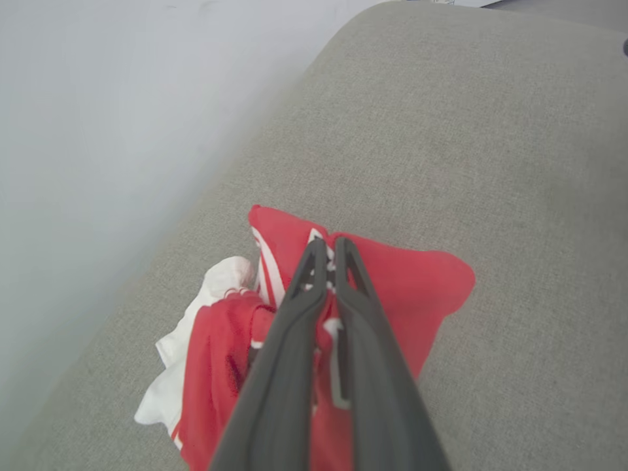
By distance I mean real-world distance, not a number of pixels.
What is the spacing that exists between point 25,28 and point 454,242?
0.467 metres

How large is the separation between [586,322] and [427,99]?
0.271 meters

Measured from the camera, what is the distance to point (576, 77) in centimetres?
32.0

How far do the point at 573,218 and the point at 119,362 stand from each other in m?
0.424

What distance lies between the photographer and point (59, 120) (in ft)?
1.232

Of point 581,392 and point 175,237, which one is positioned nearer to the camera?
point 581,392

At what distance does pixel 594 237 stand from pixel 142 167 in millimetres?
548

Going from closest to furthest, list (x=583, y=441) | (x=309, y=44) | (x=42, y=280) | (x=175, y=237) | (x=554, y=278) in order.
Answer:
(x=583, y=441), (x=554, y=278), (x=175, y=237), (x=42, y=280), (x=309, y=44)

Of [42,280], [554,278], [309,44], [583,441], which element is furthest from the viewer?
[309,44]

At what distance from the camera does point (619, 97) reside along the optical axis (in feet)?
0.972

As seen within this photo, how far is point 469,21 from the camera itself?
1.344ft

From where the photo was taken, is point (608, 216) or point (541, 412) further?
point (608, 216)

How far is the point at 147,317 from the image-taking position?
31.8 centimetres

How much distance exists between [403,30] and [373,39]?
0.046 m

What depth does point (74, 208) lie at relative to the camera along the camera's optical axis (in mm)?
425

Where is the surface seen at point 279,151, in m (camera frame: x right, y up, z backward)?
(-0.041, 0.100, -0.378)

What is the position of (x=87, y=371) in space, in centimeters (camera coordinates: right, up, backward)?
(-21.2, -12.8, -31.3)

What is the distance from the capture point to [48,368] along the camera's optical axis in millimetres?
472

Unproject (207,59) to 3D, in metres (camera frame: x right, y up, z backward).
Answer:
(-0.165, 0.273, -0.496)

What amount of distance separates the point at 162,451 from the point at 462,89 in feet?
1.475

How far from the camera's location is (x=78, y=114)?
388 mm

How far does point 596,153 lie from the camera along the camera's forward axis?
0.899 ft
